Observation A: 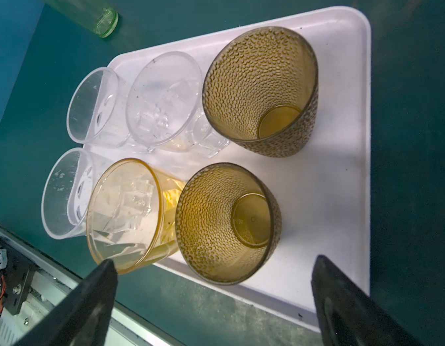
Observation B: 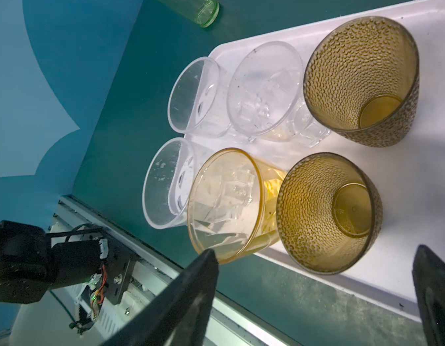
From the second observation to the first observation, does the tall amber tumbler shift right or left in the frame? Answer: left
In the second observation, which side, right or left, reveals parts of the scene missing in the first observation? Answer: left
